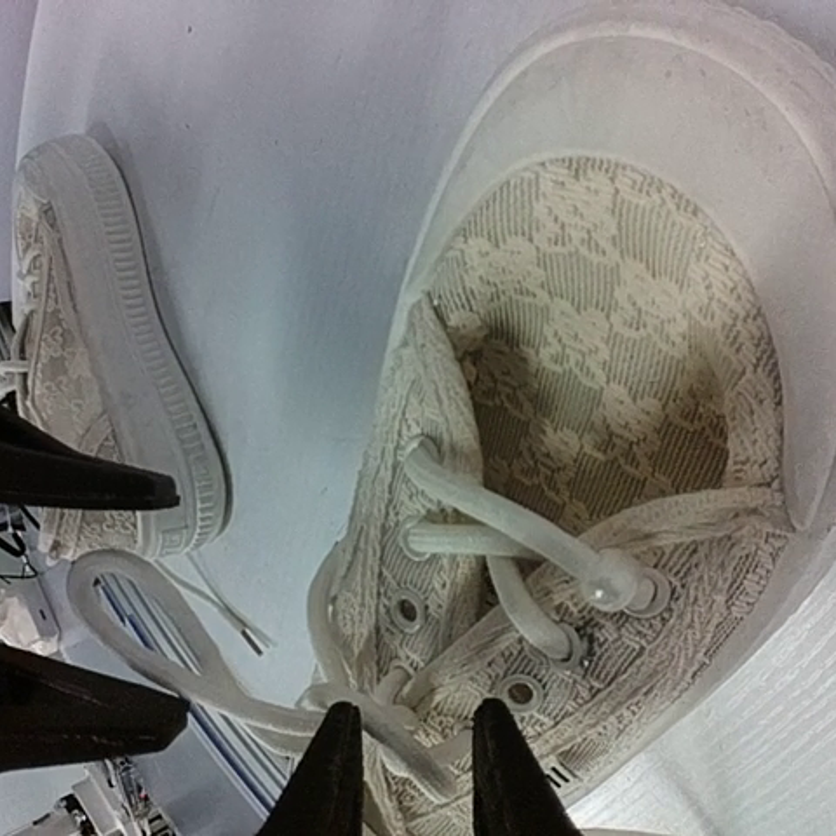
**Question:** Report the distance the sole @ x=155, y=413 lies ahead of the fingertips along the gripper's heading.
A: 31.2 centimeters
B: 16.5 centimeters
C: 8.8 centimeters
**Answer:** B

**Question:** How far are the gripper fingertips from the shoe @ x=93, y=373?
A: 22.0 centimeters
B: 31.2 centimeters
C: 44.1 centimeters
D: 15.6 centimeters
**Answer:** A

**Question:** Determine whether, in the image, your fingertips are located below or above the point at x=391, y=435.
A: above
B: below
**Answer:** B

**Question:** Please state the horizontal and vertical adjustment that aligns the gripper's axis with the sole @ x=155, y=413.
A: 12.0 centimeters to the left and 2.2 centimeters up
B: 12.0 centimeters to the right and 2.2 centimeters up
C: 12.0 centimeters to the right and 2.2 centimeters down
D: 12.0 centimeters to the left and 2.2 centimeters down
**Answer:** D

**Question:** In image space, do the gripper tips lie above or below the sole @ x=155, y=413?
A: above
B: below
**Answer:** B

